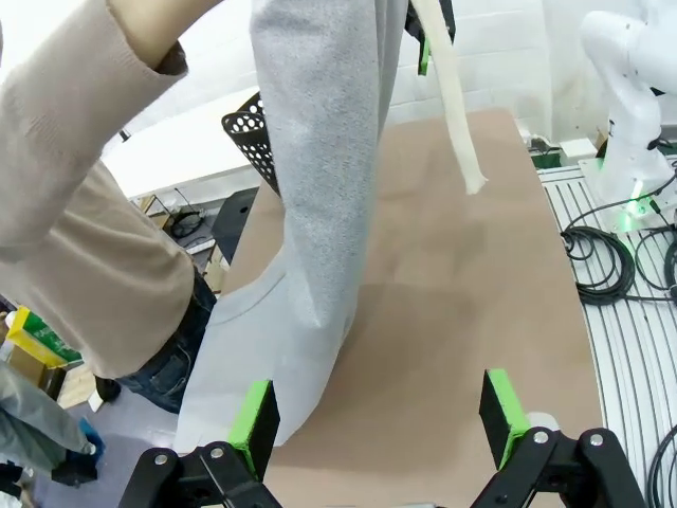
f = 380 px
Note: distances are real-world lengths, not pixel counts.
| Distance (point (587, 171), point (527, 322)) | 51.0 centimeters |
| depth at point (502, 28) | 132.7 centimeters |
| camera depth of point (530, 238) | 53.4 centimeters |
| direct distance point (530, 238)–point (502, 28) | 131.3 centimeters |
